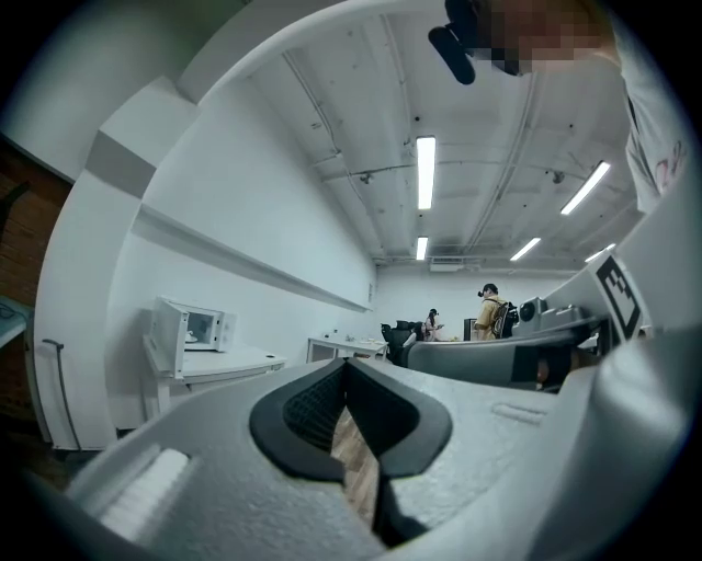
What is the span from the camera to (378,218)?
3425 mm

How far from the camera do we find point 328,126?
1.513 m

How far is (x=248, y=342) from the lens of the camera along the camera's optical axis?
136.5 centimetres

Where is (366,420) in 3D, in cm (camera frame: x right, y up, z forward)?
(1.1, -8.3, 7.9)

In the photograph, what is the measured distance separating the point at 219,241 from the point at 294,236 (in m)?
0.870

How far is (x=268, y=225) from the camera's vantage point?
141.7 cm

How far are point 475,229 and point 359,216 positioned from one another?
111.39 inches

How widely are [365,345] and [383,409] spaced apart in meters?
2.395

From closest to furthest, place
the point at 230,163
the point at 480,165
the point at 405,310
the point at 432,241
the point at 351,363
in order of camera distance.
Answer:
the point at 351,363, the point at 230,163, the point at 480,165, the point at 432,241, the point at 405,310

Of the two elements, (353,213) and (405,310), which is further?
(405,310)

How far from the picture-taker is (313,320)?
2.393 meters

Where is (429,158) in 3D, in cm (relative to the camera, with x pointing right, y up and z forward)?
(89.3, 132.0, 147.1)

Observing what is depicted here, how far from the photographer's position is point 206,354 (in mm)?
719

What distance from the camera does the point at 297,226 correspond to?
1.819m

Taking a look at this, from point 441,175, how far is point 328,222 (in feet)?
6.580

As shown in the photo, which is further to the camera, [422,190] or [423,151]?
[422,190]

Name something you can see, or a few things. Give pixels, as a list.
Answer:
- microwave (190, 328)

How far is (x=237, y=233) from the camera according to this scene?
1128 mm
